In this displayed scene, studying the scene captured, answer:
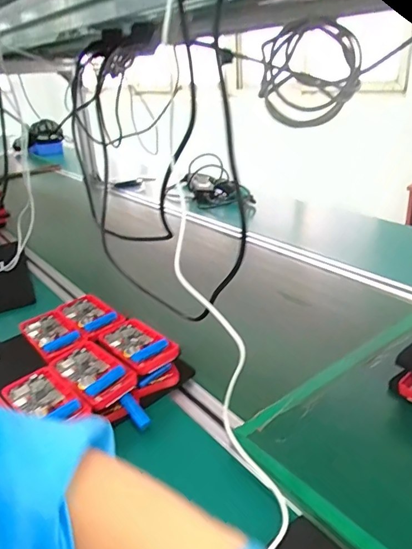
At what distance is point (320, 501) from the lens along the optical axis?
1.302ft

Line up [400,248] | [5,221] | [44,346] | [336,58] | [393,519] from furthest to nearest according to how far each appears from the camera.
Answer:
[400,248]
[5,221]
[336,58]
[44,346]
[393,519]

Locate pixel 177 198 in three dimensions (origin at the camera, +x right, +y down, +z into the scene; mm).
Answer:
(-100, -268, 1559)

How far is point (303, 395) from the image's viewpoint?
51.9cm

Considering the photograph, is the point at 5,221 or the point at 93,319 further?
the point at 5,221

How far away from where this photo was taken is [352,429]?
479mm

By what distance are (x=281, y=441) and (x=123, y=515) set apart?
282 mm

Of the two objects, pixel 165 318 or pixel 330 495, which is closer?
pixel 330 495

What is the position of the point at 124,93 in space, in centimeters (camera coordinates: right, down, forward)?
(-19.2, -42.8, 104.6)

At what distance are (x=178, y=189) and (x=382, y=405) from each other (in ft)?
3.92

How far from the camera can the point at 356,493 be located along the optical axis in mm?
440

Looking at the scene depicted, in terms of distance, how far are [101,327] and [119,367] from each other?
12.4cm

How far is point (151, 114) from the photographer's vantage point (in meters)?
1.21

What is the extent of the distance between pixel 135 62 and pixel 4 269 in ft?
1.75

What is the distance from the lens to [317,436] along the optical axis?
0.47m

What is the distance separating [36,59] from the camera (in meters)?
1.39

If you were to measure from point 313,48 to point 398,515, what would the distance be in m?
0.62

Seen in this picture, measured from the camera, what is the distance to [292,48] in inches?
25.26

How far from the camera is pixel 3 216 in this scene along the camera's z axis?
1.23 metres

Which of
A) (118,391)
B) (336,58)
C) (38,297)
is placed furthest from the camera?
(38,297)

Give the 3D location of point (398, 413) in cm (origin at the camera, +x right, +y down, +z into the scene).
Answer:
(21.4, 15.6, 48.8)

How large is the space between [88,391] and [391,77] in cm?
229.2

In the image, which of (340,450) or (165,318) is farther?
(165,318)
